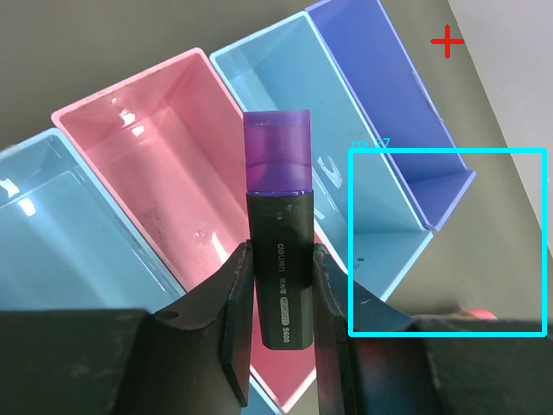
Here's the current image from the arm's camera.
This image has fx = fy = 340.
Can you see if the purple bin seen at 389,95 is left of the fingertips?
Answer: no
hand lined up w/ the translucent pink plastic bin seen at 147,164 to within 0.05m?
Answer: no
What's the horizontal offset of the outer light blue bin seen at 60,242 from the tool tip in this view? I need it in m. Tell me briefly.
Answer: Maybe 0.122m to the left.
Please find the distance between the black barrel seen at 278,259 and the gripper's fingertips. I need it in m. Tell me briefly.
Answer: 0.021m, roughly.
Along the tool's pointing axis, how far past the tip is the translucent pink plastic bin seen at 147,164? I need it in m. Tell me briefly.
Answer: Approx. 0.074m.
